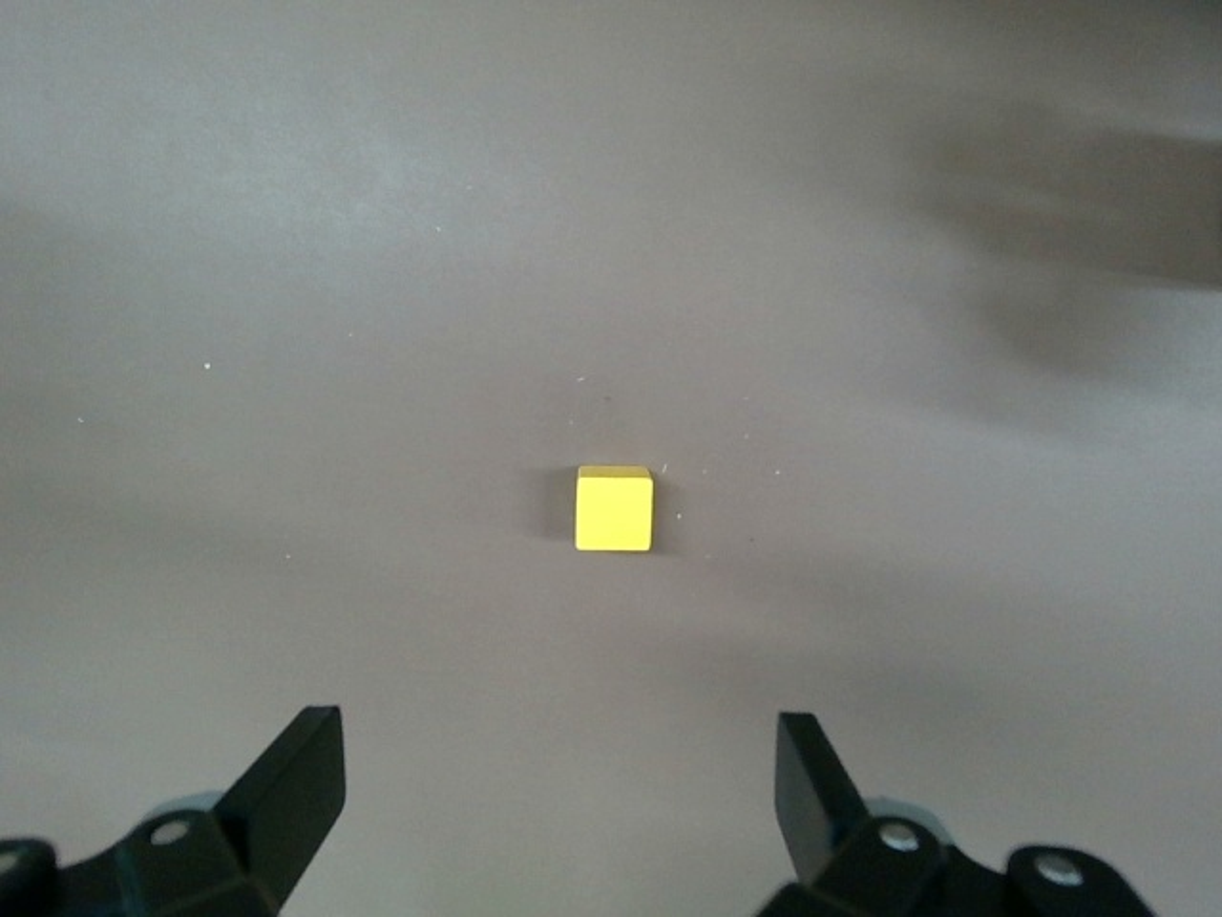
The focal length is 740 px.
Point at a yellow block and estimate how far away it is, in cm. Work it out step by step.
Location: (613, 491)
Edge pixels: (577, 509), (652, 509)
Apparent size = 652 − 577 = 75 px
Actual size ≈ 4.8 cm
Distance from the camera = focal length × actual size ÷ apparent size = 740 × 4.8 ÷ 75 = 47.4 cm
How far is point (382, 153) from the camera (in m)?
0.498
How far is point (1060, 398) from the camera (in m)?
0.520
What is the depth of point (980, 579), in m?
0.542
